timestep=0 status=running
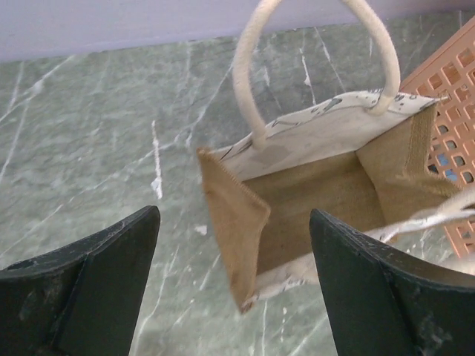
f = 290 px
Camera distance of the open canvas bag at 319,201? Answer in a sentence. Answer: The camera is 36.9 cm from the open canvas bag at 319,201.
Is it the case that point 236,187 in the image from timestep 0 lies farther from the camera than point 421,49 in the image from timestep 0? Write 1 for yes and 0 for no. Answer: 0
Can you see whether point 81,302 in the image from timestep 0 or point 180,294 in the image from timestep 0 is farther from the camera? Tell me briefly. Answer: Looks like point 180,294 in the image from timestep 0.
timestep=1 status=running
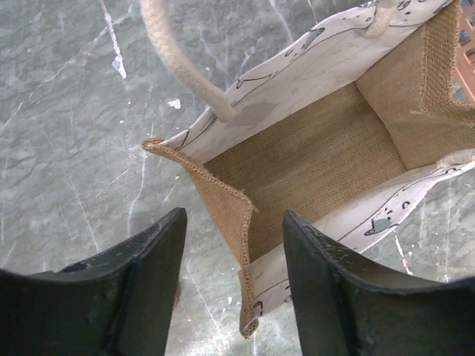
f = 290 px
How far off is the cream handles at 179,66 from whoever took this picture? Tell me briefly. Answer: It's about 12.3 cm away.
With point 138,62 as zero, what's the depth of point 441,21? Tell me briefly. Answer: Depth difference is -14.4 cm.
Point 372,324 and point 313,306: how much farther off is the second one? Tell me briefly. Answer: 3.7 cm.
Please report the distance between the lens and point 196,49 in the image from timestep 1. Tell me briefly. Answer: 32.5 cm or so.
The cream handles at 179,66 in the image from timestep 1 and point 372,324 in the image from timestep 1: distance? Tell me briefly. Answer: Roughly 11.4 cm.
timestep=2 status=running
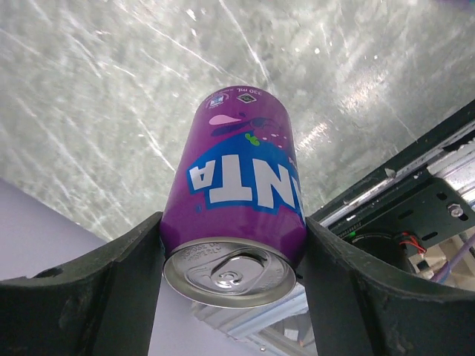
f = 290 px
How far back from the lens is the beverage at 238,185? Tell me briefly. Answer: 11.5 cm, roughly.
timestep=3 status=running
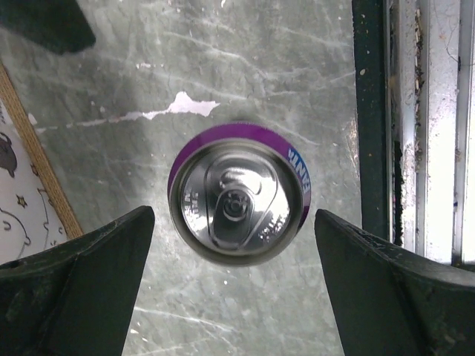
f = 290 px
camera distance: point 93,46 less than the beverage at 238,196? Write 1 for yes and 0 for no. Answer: 0
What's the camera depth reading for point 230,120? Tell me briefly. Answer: It's about 22.2 cm away.
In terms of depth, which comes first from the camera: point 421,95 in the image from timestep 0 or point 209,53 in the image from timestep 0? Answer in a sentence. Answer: It looks like point 421,95 in the image from timestep 0 is nearer.
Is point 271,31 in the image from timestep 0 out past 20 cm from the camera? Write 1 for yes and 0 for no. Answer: 1
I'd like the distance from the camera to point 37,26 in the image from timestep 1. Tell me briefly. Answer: 32.8 cm, roughly.
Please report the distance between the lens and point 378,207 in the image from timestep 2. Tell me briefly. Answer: The depth is 29.2 cm.
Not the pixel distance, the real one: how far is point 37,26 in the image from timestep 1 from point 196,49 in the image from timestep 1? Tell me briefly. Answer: It comes to 18.4 cm.
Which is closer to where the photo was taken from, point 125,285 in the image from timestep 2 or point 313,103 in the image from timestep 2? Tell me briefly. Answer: It's point 125,285 in the image from timestep 2.
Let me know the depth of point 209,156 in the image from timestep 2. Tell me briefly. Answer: I'd say 12.9 cm.
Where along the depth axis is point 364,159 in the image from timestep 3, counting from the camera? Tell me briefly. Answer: 22.6 cm or so.
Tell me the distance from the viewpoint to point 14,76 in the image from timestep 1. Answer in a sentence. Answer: The camera is 32.5 cm from point 14,76 in the image from timestep 1.
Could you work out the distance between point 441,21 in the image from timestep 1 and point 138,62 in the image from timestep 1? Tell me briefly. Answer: Close to 28.1 cm.
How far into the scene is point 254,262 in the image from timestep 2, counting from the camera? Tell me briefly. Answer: Its depth is about 11.3 cm.
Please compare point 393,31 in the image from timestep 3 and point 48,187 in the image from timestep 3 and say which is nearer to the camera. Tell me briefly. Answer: Point 393,31 in the image from timestep 3 is nearer.
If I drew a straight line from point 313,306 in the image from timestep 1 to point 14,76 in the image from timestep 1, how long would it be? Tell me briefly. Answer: ~39.4 cm
